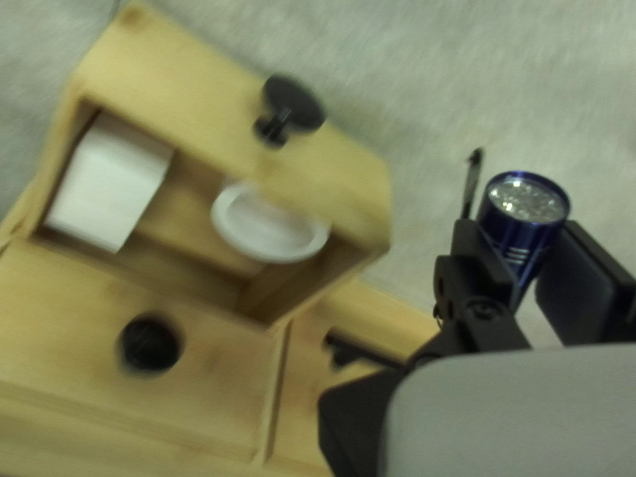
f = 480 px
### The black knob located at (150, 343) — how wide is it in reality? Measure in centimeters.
About 2.8 cm.

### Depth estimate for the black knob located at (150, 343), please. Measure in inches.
About 9.1 in.

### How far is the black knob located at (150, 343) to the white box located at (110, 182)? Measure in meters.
About 0.083 m.

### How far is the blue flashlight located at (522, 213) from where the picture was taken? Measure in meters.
About 0.146 m.

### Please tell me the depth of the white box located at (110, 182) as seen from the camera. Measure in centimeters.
About 23.9 cm.

